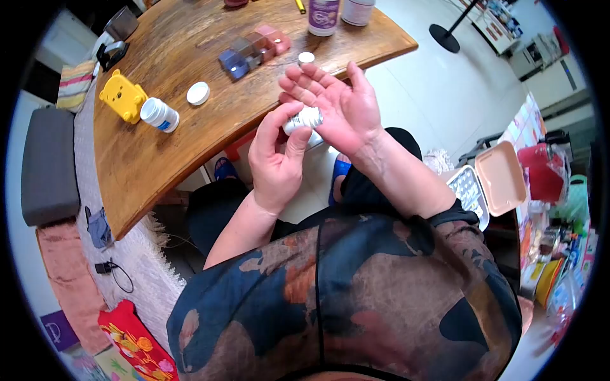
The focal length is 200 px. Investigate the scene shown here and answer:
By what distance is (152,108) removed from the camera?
0.202 m

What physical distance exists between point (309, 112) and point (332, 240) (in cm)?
15.7

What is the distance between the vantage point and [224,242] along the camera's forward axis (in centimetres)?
29.2

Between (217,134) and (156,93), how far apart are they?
0.193m

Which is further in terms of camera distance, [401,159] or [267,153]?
[401,159]

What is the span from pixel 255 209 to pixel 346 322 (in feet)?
0.610

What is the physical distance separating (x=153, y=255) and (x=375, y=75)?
1.374m

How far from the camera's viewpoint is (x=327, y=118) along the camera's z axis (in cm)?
25.5

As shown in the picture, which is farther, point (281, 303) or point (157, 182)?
point (157, 182)

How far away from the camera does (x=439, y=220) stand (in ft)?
0.813

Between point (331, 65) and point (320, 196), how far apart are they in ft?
2.213

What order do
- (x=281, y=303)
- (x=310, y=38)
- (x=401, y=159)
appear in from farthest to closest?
(x=310, y=38), (x=401, y=159), (x=281, y=303)

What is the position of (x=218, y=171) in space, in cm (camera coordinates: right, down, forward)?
(-39.7, -6.2, 83.8)

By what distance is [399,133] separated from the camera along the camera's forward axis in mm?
496

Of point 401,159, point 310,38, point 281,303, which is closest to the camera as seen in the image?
point 281,303

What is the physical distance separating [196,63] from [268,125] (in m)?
0.248

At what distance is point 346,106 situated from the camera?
0.233 meters

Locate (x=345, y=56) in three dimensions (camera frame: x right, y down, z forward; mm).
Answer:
(69, -217, 275)

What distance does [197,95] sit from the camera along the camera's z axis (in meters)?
0.258

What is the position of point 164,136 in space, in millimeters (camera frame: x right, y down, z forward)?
(-240, -83, 264)

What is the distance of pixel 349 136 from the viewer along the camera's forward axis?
0.760 feet

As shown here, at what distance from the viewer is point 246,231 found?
0.889 feet
